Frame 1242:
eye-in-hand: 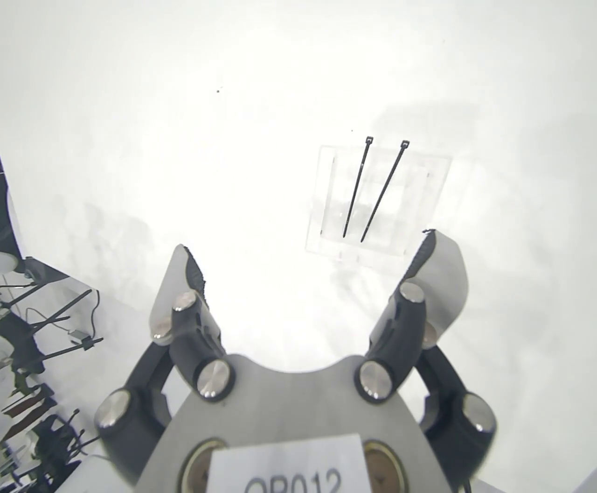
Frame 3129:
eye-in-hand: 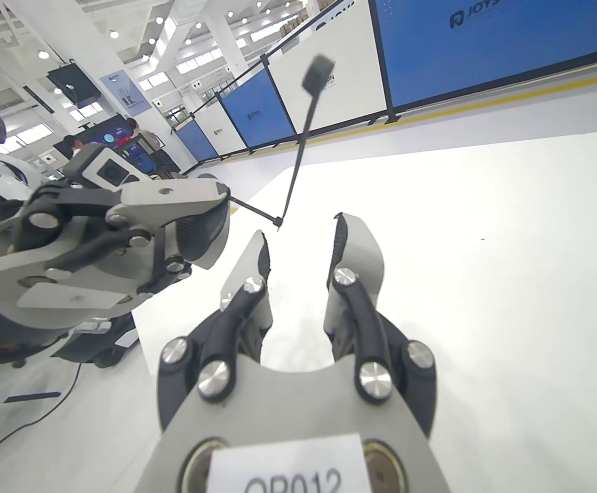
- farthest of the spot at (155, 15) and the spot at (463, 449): spot at (155, 15)
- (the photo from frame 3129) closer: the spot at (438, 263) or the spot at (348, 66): spot at (438, 263)
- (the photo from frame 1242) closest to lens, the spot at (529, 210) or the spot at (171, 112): spot at (529, 210)
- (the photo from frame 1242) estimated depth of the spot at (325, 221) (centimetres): 22
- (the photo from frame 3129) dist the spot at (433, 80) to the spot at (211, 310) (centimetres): 209
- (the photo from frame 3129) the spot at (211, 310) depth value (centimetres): 35
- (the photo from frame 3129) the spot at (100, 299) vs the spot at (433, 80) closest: spot at (100, 299)
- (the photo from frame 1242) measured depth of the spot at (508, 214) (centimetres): 17
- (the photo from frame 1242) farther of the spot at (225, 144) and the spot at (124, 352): spot at (124, 352)
